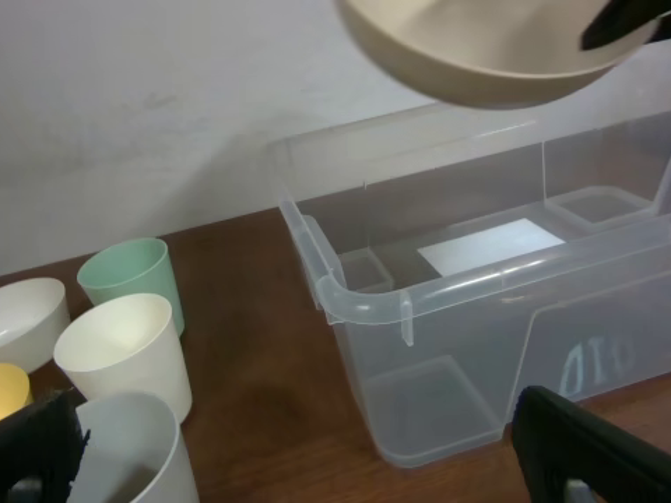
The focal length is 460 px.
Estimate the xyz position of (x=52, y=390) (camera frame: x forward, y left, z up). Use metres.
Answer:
(0.360, 0.236, -0.116)

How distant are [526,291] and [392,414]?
0.306 ft

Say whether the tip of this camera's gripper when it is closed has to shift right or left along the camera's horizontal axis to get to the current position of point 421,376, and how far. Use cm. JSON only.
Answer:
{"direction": "right", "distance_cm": 5.0}

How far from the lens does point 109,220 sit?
56.5 cm

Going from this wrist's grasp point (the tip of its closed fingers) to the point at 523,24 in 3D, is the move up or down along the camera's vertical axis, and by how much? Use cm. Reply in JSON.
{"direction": "up", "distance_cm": 18.9}

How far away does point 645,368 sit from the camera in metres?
0.29

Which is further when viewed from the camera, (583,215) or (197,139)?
(197,139)

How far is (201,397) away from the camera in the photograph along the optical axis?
338mm

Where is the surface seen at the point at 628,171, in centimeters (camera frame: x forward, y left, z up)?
(48.8, -30.1, 8.3)

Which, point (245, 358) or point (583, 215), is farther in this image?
point (583, 215)

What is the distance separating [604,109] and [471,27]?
0.818 feet

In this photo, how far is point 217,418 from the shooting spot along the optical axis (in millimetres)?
319

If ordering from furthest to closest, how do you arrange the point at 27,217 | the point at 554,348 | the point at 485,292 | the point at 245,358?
the point at 27,217 → the point at 245,358 → the point at 554,348 → the point at 485,292

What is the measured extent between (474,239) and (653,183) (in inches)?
7.02

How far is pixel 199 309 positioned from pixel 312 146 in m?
0.19

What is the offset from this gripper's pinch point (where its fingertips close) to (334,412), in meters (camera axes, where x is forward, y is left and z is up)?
(0.216, -0.007, -0.076)

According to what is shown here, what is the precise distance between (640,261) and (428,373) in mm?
116

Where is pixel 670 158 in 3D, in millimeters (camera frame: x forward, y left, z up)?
(439, -308, 86)

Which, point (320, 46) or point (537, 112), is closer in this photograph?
point (537, 112)

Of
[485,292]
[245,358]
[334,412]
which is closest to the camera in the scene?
[485,292]

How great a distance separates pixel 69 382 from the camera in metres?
0.36

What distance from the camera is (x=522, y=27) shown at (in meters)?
0.32

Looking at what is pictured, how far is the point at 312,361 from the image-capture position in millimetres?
356

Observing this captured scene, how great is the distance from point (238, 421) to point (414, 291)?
0.19 meters

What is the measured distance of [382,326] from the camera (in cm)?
19.7

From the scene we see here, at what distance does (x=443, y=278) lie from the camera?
0.20 metres

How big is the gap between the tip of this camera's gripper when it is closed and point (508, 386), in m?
0.20
